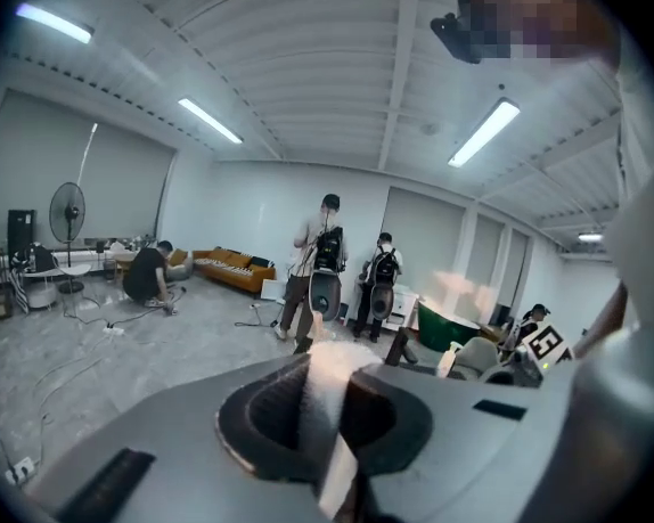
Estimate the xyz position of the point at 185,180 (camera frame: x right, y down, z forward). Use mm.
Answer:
(-3209, -1906, 3040)

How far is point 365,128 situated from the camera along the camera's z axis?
82.47 inches

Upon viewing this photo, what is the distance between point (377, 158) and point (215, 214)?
382.4 cm

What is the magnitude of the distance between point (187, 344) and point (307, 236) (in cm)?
165.7

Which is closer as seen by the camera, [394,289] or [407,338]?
[407,338]

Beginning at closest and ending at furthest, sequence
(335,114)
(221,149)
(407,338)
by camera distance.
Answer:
(407,338)
(335,114)
(221,149)

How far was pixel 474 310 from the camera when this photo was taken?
290.7cm

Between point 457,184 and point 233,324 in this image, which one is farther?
point 457,184

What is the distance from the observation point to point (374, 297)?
2214 mm

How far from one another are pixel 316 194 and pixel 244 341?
2865mm

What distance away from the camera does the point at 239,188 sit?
11.781ft

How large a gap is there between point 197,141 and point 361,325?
5.20 meters

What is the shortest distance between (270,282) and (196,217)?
8.988 ft

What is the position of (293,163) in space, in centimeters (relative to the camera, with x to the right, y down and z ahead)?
(-69.6, -210.4, 337.1)

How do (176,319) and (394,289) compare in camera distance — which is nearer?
(176,319)

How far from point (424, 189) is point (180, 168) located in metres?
5.15

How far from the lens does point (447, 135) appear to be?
168.0 cm

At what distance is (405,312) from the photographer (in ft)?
8.52

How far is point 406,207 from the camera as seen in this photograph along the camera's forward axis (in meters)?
3.11

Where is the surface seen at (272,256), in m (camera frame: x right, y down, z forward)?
(-1.142, -0.101, 3.526)

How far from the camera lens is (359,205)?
3.21m

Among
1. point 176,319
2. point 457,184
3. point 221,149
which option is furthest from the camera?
point 221,149

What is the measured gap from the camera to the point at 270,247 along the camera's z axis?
3.53 m
